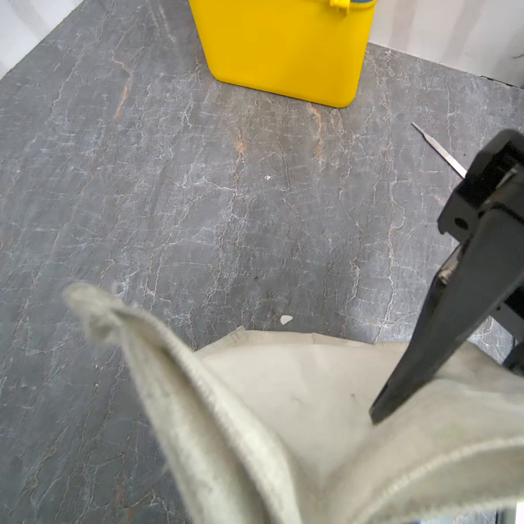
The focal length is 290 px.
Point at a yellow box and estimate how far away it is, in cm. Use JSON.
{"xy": [289, 48], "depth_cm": 31.1}
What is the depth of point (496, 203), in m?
0.09
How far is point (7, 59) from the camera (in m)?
0.38
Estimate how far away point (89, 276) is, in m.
0.29
